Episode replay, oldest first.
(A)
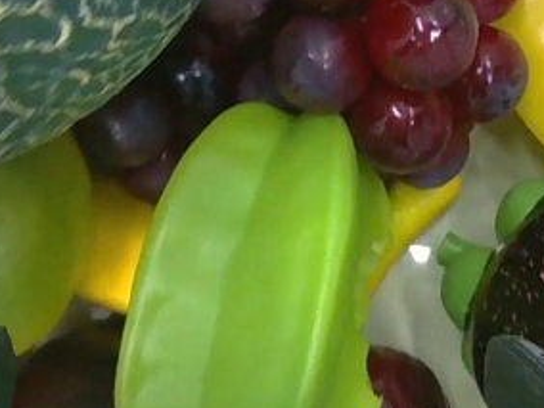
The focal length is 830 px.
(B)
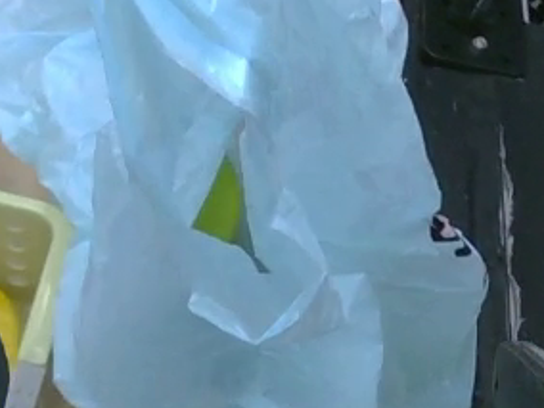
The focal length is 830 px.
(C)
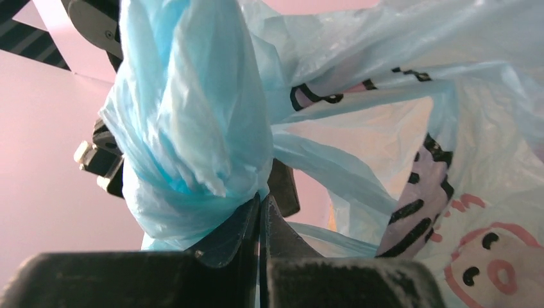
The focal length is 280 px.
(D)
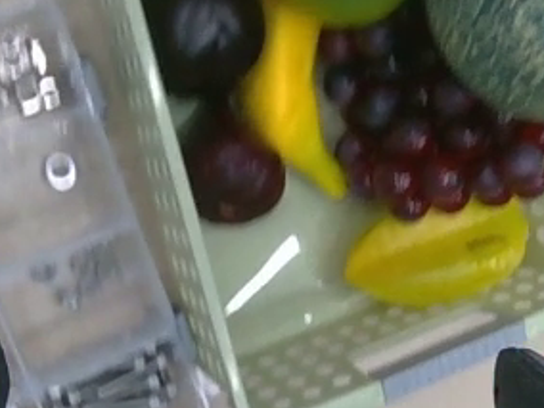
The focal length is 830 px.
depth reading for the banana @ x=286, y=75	38 centimeters
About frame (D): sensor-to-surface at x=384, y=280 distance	41 centimeters
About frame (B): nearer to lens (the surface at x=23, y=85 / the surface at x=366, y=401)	The surface at x=366, y=401
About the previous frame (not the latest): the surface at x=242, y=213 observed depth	11 centimeters
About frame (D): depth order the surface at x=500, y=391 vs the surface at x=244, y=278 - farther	The surface at x=244, y=278
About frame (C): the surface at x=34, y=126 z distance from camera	78 centimeters
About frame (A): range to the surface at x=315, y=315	14 centimeters
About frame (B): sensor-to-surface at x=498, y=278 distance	44 centimeters
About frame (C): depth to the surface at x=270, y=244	8 centimeters
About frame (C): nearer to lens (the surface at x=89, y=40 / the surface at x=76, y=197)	The surface at x=89, y=40
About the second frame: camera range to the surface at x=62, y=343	25 centimeters
